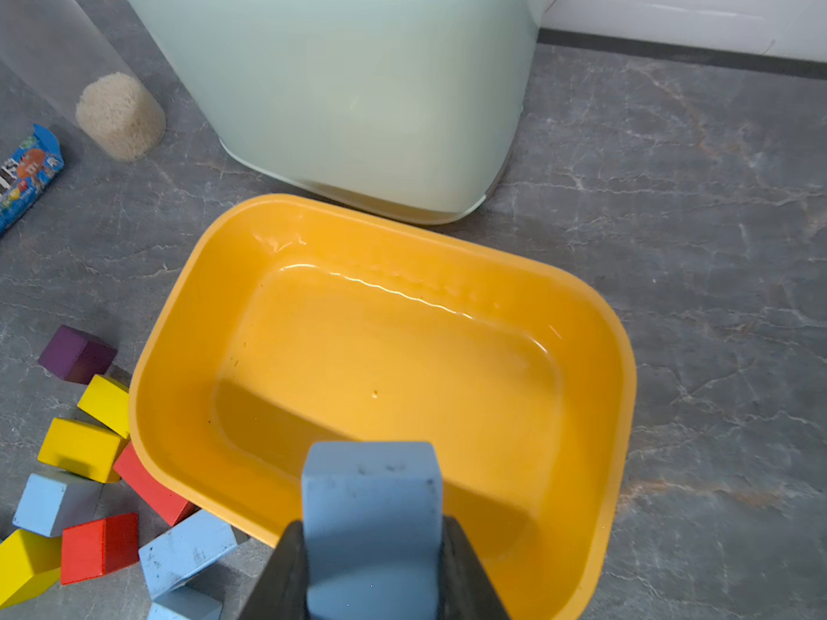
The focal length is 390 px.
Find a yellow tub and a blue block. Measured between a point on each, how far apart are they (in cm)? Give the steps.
Yellow tub: at (341, 324), depth ≈ 27.3 cm
Blue block: at (372, 485), depth ≈ 7.9 cm
Offset in the image plane ≈ 3.3 cm
Depth offset = 27.3 - 7.9 = 19.4 cm
Distance = √(offset in the image plane² + depth offset²) = √(3.3² + 19.4²) = 19.7 cm
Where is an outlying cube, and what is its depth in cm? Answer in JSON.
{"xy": [102, 544], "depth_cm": 23.3}
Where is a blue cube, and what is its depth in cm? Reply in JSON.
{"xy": [59, 500], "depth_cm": 24.6}
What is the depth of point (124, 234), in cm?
33.7
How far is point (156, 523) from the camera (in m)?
0.261
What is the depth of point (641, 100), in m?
0.290
